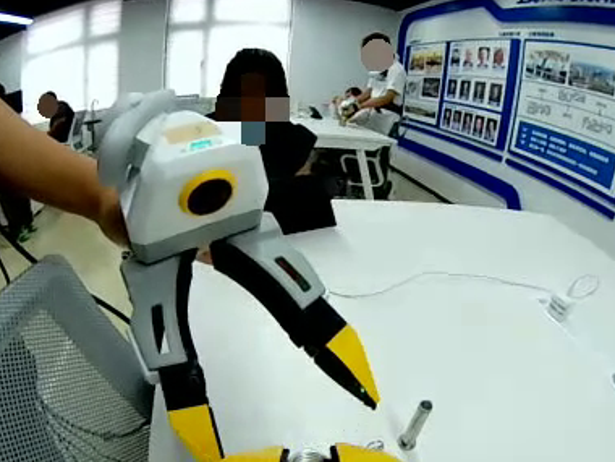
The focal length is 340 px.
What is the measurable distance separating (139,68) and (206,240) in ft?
15.458

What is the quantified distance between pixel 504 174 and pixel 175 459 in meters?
3.147

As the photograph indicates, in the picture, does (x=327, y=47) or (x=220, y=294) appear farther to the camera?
(x=327, y=47)

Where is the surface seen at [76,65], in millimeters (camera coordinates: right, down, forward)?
(-3053, -2383, 3433)

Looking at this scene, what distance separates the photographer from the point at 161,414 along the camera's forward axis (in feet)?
0.855

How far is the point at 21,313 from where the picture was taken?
187 mm

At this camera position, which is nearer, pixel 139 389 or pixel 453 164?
pixel 139 389

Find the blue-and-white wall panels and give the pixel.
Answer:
(588, 96)

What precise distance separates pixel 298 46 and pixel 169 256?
465.3 centimetres

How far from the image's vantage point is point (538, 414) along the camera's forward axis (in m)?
0.270

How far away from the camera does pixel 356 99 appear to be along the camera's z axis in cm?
281.4

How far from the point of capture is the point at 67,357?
0.225m

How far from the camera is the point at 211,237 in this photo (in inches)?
7.01

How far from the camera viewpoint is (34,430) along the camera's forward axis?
163mm

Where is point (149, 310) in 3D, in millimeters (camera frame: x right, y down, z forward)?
(-80, 38, 156)

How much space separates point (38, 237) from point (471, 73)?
4339 millimetres

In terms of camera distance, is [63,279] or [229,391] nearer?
[63,279]

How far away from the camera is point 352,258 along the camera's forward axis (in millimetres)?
574
